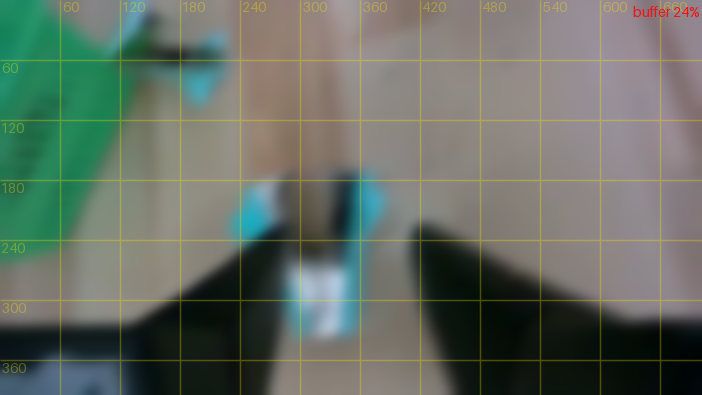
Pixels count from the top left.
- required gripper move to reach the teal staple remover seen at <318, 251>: Left by 1.2 centimetres, down by 1.0 centimetres, forward by 1.4 centimetres.
